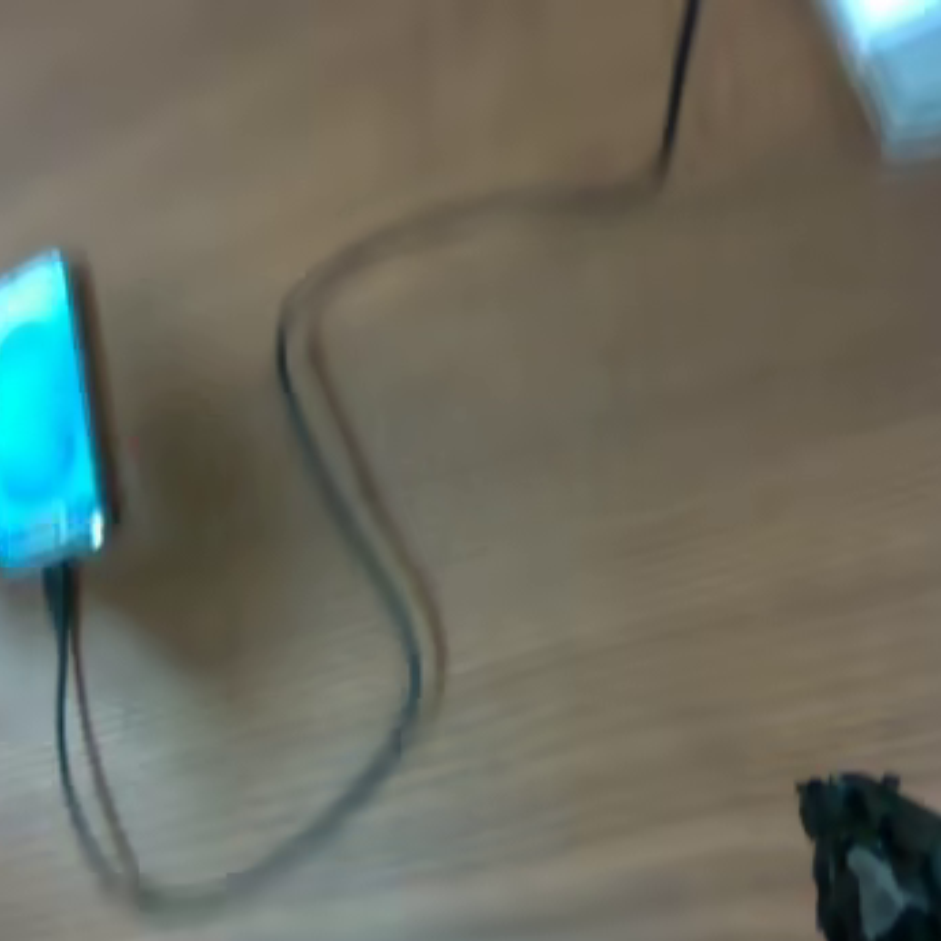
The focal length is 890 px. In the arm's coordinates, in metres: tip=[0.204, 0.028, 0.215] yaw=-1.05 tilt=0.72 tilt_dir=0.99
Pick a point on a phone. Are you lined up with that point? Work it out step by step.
Phone: pixel (34, 342)
Spot straight below the gripper: (636, 713)
Gap right in the image ≈ -0.274 m
Gap up in the image ≈ 0.167 m
Image right, in the arm's axes = (cos(yaw), sin(yaw)) = (cos(-1.05), sin(-1.05)) = (0.498, -0.867)
Image up, in the arm's axes = (-sin(yaw), cos(yaw)) = (0.867, 0.498)
Move = gap right × image right + gap up × image up = -0.274 × (0.498, -0.867) + 0.167 × (0.867, 0.498) = (0.008, 0.321) m
Goal = tip + move = (0.204, 0.028) + (0.008, 0.321) = (0.212, 0.349) m
Length of the move = √(0.008² + 0.321²) = 0.321 m
Lined up (within 0.02 m)? 0.321 ≥ 0.02, so no
